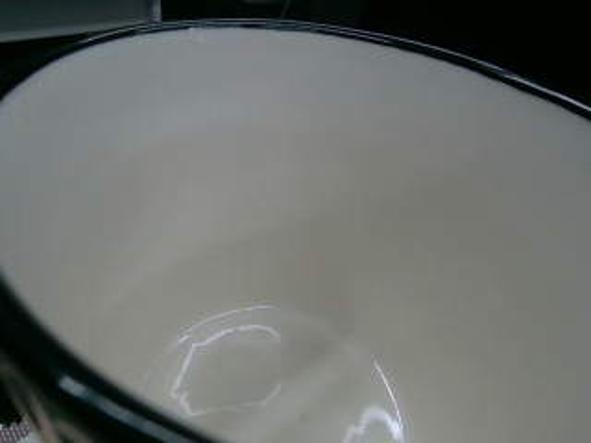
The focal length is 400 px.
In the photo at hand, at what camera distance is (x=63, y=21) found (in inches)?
60.42

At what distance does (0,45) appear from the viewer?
1513mm

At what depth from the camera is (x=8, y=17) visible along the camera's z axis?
4.659ft

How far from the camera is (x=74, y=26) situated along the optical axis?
1567 millimetres

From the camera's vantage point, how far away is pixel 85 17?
157.5 centimetres
